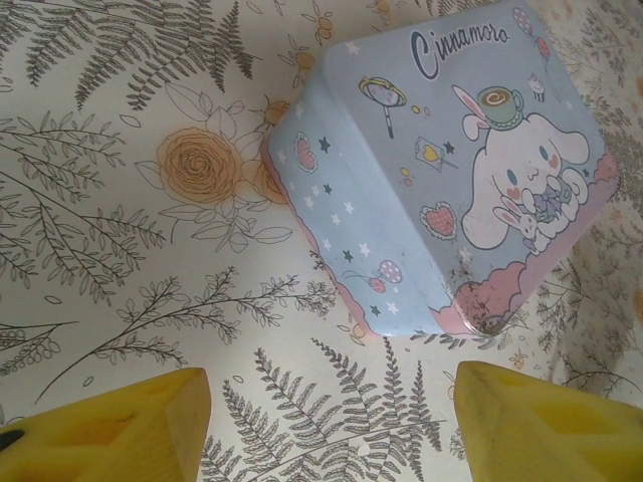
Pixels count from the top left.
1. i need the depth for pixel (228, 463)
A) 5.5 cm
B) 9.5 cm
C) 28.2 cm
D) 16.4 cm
D
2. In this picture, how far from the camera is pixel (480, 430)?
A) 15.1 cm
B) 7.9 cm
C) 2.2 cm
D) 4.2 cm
B
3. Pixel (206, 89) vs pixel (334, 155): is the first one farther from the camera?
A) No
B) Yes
B
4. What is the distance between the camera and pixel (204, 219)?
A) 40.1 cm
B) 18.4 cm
B
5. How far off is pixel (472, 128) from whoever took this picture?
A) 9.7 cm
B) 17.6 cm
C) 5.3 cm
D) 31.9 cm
B
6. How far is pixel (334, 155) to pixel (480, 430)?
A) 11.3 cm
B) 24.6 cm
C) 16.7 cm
A
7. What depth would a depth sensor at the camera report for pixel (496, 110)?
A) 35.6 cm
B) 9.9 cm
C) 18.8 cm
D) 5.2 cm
C
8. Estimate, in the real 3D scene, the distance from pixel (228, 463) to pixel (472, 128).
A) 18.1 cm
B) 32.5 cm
A
